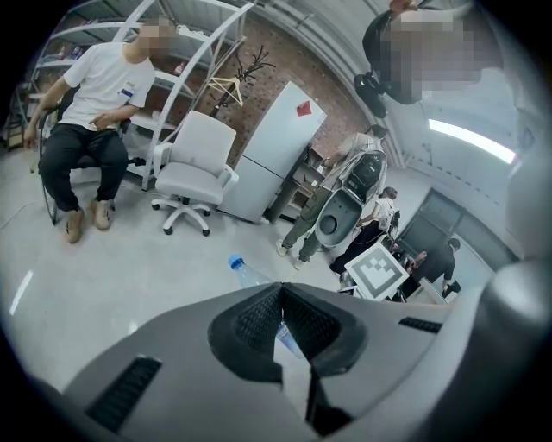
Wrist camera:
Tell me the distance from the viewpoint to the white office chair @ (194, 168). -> 0.95m
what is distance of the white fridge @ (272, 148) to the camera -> 1.15m
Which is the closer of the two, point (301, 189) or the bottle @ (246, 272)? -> the bottle @ (246, 272)
